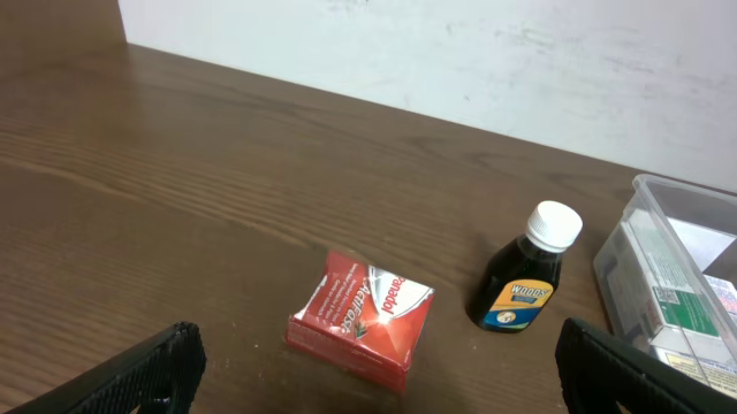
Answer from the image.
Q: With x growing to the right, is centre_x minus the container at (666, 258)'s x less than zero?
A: yes
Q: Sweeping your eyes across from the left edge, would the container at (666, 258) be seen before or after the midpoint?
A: after
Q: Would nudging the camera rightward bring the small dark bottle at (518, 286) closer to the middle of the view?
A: yes
